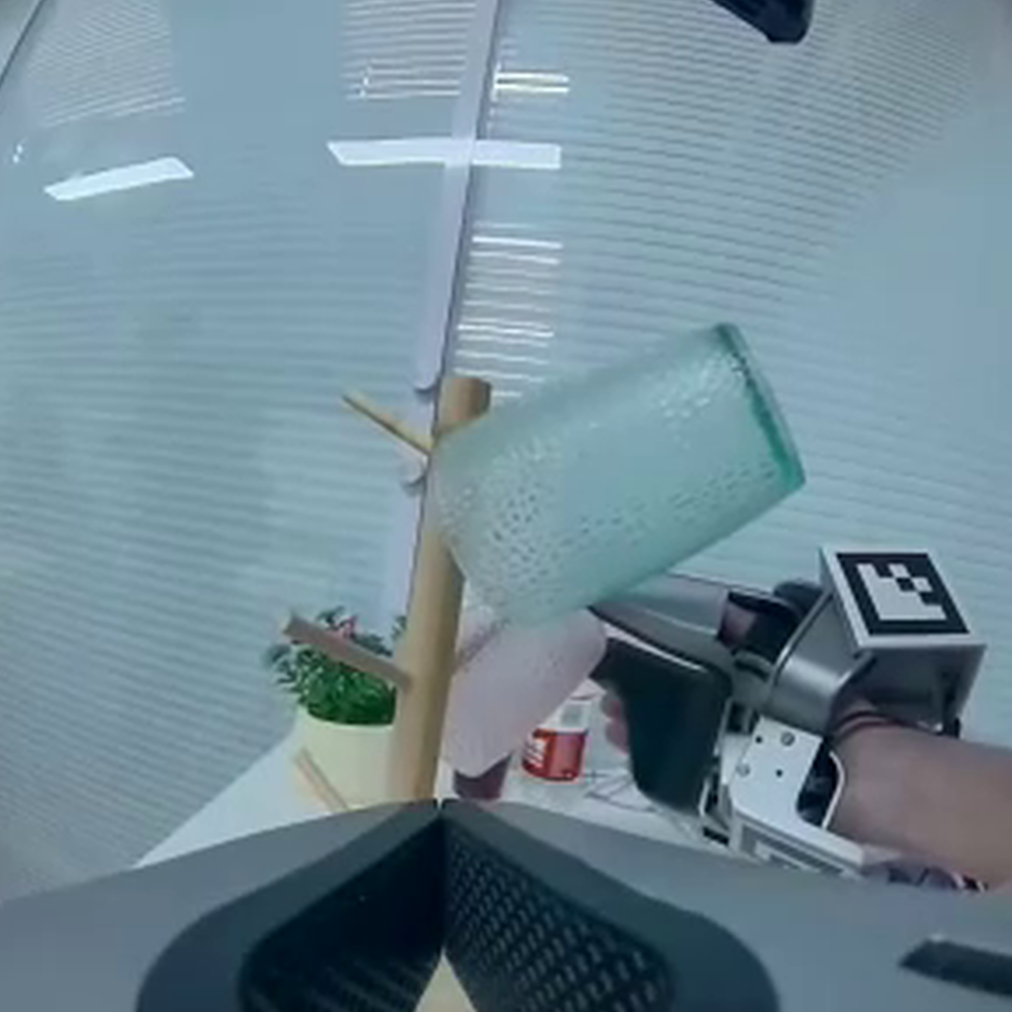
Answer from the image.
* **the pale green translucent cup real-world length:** 101 mm
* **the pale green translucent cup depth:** 146 mm
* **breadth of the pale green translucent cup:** 64 mm
